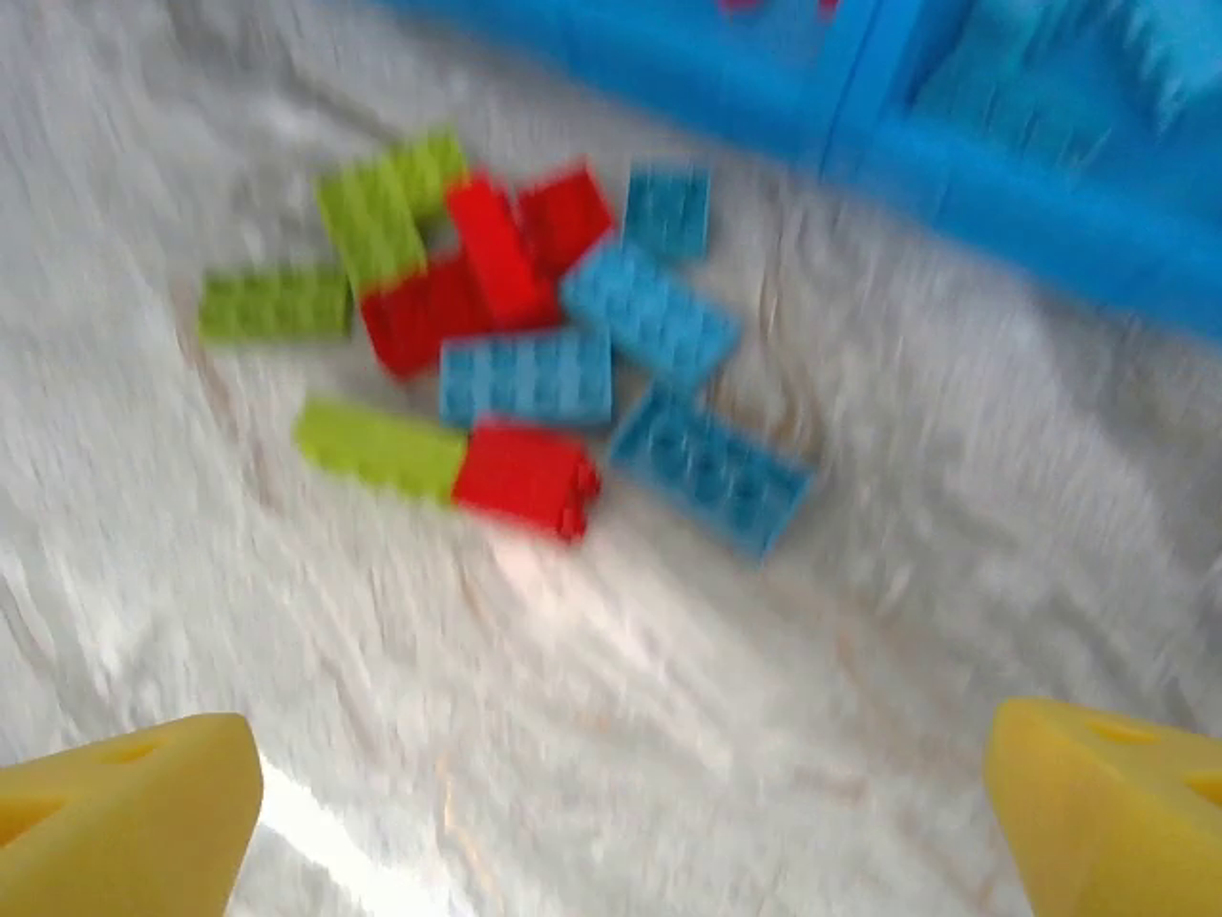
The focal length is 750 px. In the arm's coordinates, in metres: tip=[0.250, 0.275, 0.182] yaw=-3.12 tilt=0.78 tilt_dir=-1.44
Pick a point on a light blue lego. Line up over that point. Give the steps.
Light blue lego: pixel (669, 329)
Spot straight below the gripper: (676, 727)
Error right in the image ≈ 0.004 m
Error up in the image ≈ 0.137 m
Image right, in the arm's axes = (cos(yaw), sin(yaw)) = (cos(-3.12), sin(-3.12)) = (-1.000, -0.022)
Image up, in the arm's axes = (-sin(yaw), cos(yaw)) = (0.022, -1.000)
Move = error right × image right + error up × image up = 0.004 × (-1.000, -0.022) + 0.137 × (0.022, -1.000) = (-0.001, -0.137) m
Goal = tip + move = (0.250, 0.275) + (-0.001, -0.137) = (0.249, 0.138) m
Distance to move = √((-0.001)² + (-0.137)²) = 0.137 m
Lined up to begin with (within 0.02 m)? 0.137 ≥ 0.02, so no
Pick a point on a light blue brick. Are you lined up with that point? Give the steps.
Light blue brick: pixel (548, 381)
Spot straight below the gripper: (676, 727)
Error right in the image ≈ -0.039 m
Error up in the image ≈ 0.119 m
Image right, in the arm's axes = (cos(yaw), sin(yaw)) = (cos(-3.12), sin(-3.12)) = (-1.000, -0.022)
Image up, in the arm's axes = (-sin(yaw), cos(yaw)) = (0.022, -1.000)
Move = error right × image right + error up × image up = -0.039 × (-1.000, -0.022) + 0.119 × (0.022, -1.000) = (0.042, -0.118) m
Goal = tip + move = (0.250, 0.275) + (0.042, -0.118) = (0.292, 0.157) m
Distance to move = √(0.042² + (-0.118)²) = 0.125 m
Lined up (within 0.02 m)? 0.125 ≥ 0.02, so no
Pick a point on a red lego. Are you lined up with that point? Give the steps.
Red lego: pixel (531, 476)
Spot straight below the gripper: (676, 727)
Error right in the image ≈ -0.043 m
Error up in the image ≈ 0.079 m
Image right, in the arm's axes = (cos(yaw), sin(yaw)) = (cos(-3.12), sin(-3.12)) = (-1.000, -0.022)
Image up, in the arm's axes = (-sin(yaw), cos(yaw)) = (0.022, -1.000)
Move = error right × image right + error up × image up = -0.043 × (-1.000, -0.022) + 0.079 × (0.022, -1.000) = (0.045, -0.078) m
Goal = tip + move = (0.250, 0.275) + (0.045, -0.078) = (0.295, 0.197) m
Distance to move = √(0.045² + (-0.078)²) = 0.090 m
Lined up (within 0.02 m)? 0.090 ≥ 0.02, so no
